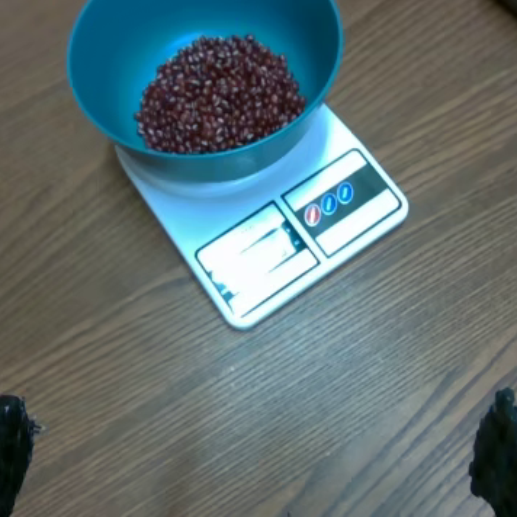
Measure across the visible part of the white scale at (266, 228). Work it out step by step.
Actual size ≈ 15.0 cm
Opposite edges: (176, 243), (346, 126)
Apparent size = √((346 − 176)² + (243 − 126)²) = 206 px
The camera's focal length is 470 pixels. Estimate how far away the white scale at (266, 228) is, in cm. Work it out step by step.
Depth = focal length × actual size / apparent size = 470 × 15.0 / 206 = 34.2 cm
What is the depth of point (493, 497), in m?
0.090
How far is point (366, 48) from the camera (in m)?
0.401
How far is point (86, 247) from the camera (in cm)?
35.2
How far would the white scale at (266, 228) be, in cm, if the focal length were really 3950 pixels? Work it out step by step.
Depth = focal length × actual size / apparent size = 3950 × 15.0 / 206 = 287.6 cm
